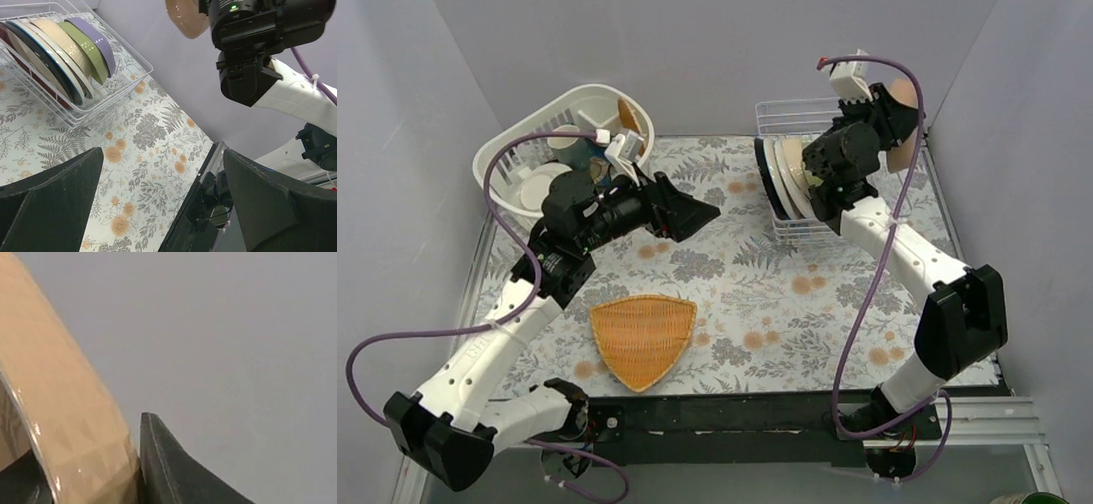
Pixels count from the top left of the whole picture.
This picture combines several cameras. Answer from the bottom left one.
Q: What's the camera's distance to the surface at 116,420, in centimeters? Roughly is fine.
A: 11 centimeters from the camera.
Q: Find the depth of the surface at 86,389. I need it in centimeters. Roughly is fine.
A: 11 centimeters.
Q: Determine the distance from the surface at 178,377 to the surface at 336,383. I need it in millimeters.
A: Roughly 126 millimeters in a straight line.
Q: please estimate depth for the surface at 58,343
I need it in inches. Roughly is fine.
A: It's roughly 5 inches from the lens.
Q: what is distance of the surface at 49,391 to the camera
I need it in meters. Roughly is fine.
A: The depth is 0.10 meters.
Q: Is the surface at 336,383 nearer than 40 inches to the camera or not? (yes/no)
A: Yes
